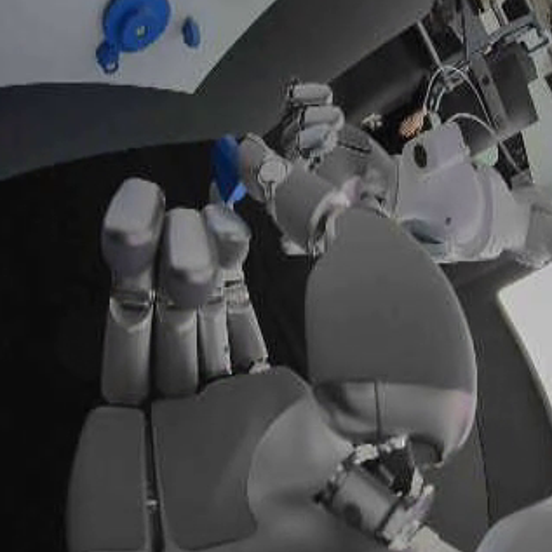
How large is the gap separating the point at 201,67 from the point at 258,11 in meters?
0.10

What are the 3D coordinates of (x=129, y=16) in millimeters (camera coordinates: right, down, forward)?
(-116, -158, 113)

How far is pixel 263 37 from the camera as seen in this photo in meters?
0.26

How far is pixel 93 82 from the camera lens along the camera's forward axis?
0.16 m

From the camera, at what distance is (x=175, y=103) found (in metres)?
0.30

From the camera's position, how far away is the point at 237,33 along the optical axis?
0.743ft

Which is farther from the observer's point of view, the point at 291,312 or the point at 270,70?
the point at 291,312

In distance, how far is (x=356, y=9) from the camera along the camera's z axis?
27.5 cm

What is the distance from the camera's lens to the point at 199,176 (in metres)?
0.88

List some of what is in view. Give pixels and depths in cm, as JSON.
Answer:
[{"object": "gear", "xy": [129, 13], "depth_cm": 11.2}]

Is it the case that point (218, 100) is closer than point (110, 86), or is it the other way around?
point (110, 86)

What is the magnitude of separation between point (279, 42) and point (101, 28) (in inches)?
10.53

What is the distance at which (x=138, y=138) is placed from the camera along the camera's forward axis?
32.0 centimetres

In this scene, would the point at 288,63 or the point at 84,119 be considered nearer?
the point at 84,119

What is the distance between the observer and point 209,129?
0.46 metres

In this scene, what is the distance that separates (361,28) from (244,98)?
0.27 m

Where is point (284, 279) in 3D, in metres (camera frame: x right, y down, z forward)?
(0.044, 0.015, 1.175)

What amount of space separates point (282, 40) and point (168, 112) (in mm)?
206
